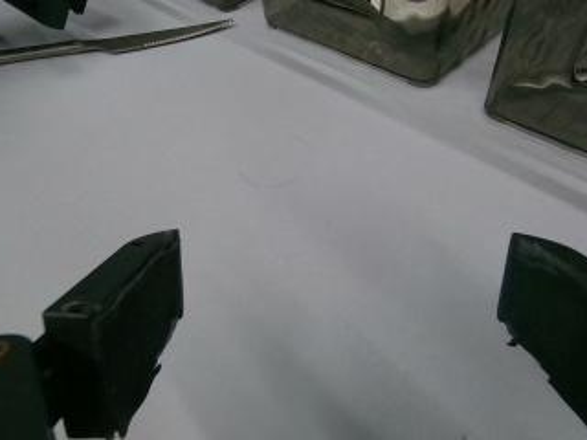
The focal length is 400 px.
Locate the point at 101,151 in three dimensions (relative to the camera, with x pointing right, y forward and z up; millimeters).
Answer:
(-113, 236, 40)

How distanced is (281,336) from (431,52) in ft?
0.555

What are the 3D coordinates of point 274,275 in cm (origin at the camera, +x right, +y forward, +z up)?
(-0.8, 16.5, -2.3)

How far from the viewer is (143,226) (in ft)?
0.633

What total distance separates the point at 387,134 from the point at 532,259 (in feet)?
0.446

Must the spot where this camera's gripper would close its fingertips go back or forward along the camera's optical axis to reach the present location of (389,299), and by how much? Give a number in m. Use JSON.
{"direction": "forward", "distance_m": 0.038}

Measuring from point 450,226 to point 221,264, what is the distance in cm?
9.8

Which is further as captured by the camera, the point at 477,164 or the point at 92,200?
the point at 92,200

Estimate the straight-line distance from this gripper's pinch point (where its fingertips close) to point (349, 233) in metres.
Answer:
0.061

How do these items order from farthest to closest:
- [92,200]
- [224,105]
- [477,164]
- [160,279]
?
[224,105] > [92,200] > [477,164] > [160,279]

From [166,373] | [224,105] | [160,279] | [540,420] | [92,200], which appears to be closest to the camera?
[160,279]

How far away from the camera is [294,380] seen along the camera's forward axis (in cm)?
13.7

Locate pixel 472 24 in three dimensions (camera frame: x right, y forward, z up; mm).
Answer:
(101, 222, 110)

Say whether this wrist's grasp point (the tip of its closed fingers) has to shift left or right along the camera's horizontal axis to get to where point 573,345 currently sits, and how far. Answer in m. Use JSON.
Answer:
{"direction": "right", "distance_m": 0.041}

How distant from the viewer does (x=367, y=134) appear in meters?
0.210

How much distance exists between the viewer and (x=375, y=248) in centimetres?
16.5

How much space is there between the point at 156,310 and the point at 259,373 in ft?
0.241

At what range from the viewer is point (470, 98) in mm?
217

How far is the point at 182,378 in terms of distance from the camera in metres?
0.143

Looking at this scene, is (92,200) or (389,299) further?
(92,200)

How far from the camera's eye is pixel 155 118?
24.9cm

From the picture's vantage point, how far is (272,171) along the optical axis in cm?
20.3

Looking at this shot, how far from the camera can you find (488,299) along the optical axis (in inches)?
5.66

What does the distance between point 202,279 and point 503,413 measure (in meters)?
0.119

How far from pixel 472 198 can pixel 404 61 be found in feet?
0.321

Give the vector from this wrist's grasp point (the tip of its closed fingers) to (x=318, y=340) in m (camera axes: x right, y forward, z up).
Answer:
(-0.002, 0.032, -0.037)

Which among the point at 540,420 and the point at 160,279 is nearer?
the point at 160,279
